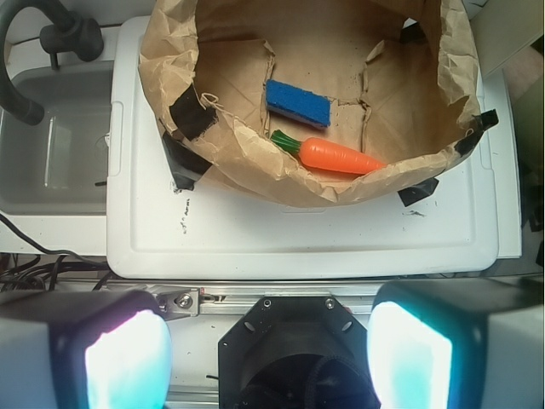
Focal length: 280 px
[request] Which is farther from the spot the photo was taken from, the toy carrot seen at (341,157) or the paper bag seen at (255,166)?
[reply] The toy carrot.
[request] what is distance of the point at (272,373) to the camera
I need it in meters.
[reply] 0.199 meters.
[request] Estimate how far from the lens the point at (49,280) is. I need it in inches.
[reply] 11.6 inches.
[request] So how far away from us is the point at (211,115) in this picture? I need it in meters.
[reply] 0.170 meters.
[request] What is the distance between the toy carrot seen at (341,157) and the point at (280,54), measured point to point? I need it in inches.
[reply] 5.3 inches.
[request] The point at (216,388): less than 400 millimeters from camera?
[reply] Yes.
